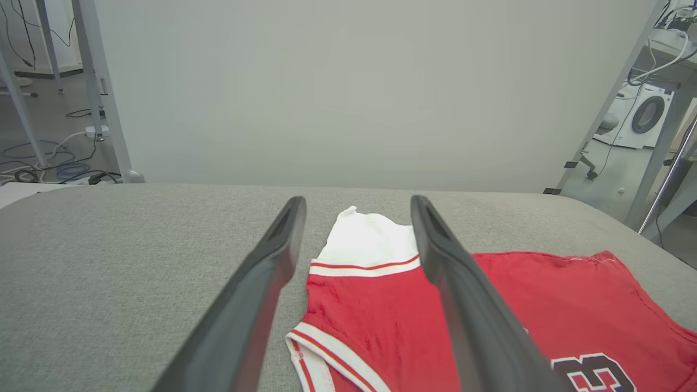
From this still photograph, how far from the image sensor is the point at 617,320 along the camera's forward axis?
276 millimetres

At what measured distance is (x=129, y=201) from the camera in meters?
0.355

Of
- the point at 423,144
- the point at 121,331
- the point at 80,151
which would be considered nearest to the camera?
the point at 121,331

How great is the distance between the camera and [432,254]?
82mm

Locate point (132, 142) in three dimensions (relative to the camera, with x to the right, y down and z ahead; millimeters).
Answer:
(-508, -104, 612)

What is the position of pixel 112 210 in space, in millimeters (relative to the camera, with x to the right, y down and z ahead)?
(-303, 31, 332)

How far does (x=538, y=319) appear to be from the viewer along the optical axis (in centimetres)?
26.5

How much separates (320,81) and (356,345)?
52.2 cm

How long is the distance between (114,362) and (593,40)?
3.204 feet

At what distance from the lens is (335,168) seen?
0.695m

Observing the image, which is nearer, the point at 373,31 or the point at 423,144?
the point at 373,31

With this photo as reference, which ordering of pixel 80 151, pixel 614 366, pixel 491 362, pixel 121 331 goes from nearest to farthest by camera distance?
1. pixel 491 362
2. pixel 121 331
3. pixel 614 366
4. pixel 80 151

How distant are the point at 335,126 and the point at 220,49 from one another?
0.286m

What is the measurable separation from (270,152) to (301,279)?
0.448 meters

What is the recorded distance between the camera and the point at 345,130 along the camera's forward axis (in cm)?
64.8

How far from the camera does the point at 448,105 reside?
642 millimetres

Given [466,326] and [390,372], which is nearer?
[466,326]

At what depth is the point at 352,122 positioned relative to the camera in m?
0.639

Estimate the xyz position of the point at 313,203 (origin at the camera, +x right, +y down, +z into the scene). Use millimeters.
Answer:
(-51, 26, 405)

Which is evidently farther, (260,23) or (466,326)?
(260,23)

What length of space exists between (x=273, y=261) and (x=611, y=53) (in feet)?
3.024

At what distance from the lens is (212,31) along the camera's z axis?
1.688 feet

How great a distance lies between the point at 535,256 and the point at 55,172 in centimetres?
159.2
